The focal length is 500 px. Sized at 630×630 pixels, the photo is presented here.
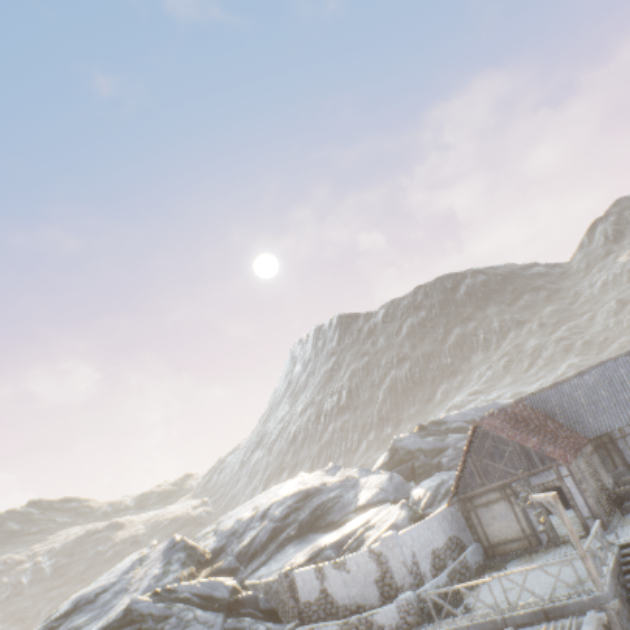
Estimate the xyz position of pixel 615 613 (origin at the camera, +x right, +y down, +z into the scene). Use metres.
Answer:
(9.16, 9.01, 15.35)

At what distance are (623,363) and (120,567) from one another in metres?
32.5

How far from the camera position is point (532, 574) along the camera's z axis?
19694 millimetres

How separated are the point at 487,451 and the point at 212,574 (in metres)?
18.4

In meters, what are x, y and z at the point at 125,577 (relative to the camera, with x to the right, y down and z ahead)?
(-11.09, 15.44, 31.75)

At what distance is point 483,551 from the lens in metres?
23.6

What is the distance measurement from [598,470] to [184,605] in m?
20.5

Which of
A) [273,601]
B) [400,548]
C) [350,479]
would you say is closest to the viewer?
[400,548]

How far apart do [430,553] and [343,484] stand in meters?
16.8

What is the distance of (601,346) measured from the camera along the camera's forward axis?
7734 cm

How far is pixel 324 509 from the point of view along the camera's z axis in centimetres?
3604

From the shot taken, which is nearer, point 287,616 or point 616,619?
point 616,619

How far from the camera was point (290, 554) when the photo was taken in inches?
1238

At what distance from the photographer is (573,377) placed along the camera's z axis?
27.4 metres

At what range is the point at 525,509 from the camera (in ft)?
74.0

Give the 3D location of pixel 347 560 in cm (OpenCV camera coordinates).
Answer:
(152, 1056, 2249)

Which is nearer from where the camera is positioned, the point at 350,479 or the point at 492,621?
the point at 492,621

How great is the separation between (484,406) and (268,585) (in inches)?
1052

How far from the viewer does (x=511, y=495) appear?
75.2ft

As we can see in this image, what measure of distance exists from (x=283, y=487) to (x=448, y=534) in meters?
19.4

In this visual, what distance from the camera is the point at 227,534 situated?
36887 millimetres

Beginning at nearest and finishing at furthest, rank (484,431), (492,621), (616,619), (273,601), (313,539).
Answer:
(616,619) < (492,621) < (484,431) < (273,601) < (313,539)
